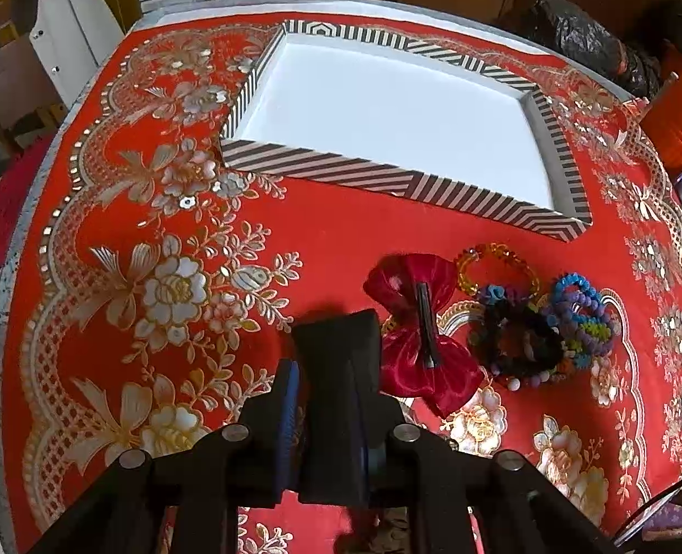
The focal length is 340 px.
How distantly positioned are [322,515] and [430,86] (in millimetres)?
418

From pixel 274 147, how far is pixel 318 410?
177 millimetres

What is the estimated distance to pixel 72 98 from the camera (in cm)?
57.5

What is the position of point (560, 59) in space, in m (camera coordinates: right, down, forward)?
(0.430, -0.419, 0.448)

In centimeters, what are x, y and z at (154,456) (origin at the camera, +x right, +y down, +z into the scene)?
(-11.6, 11.3, 16.8)

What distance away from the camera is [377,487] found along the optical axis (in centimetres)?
6.6

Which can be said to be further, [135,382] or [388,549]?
[135,382]

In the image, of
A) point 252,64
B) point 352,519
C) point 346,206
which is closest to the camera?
point 352,519

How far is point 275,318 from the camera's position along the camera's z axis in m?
0.21

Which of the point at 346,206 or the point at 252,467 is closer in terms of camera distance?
the point at 252,467

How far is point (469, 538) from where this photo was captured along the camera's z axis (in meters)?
0.04

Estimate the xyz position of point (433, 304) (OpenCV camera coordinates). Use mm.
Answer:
(61, 18, 217)

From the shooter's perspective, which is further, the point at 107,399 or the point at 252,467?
the point at 107,399

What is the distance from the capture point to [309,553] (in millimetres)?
157

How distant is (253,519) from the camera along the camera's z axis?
162mm

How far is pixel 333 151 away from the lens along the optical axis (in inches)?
10.81

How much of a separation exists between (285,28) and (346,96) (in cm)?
13.3

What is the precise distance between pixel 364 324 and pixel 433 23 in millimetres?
537

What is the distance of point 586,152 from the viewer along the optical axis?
0.36 m

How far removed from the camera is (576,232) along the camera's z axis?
262 mm

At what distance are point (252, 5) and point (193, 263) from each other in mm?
460

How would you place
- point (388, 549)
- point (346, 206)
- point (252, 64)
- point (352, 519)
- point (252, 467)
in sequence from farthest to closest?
1. point (252, 64)
2. point (346, 206)
3. point (352, 519)
4. point (388, 549)
5. point (252, 467)
